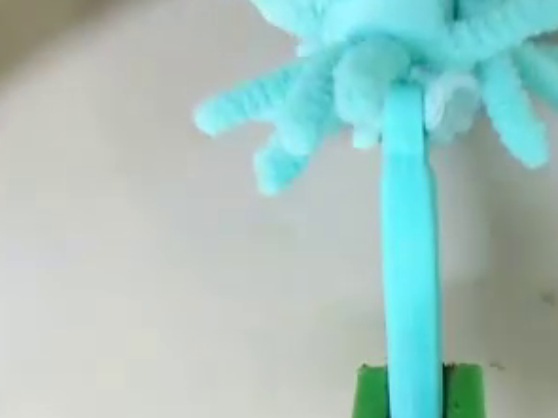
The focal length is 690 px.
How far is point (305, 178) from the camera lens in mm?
192

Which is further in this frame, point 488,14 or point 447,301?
point 447,301

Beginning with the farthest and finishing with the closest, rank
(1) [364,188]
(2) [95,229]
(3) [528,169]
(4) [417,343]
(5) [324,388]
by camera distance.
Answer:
(2) [95,229] > (5) [324,388] > (1) [364,188] > (3) [528,169] > (4) [417,343]

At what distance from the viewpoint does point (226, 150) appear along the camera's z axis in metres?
0.203

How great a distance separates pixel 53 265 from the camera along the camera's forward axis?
0.834 ft

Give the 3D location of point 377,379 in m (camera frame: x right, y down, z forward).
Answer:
(0.019, 0.034, 0.132)

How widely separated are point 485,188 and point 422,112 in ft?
0.167

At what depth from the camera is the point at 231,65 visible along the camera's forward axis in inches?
7.66

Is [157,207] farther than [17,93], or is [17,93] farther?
[17,93]

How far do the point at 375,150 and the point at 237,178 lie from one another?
45mm

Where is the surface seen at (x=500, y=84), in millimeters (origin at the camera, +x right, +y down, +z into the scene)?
(43, -25, 129)

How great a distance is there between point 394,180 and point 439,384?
0.038 metres

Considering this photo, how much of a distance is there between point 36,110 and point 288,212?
0.107 meters

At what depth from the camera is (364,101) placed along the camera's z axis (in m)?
0.126

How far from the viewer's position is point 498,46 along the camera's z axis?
12.4 cm

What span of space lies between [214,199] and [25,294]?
111mm

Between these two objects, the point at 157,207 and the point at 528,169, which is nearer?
the point at 528,169

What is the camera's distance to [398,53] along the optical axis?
12.5 centimetres

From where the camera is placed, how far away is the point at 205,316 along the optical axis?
0.223 meters

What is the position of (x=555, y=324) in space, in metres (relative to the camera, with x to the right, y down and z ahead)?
(0.072, 0.030, 0.167)

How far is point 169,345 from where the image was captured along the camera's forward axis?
0.235 m

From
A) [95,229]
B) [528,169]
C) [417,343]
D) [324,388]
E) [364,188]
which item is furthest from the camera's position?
[95,229]

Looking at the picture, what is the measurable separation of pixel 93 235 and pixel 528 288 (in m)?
0.150
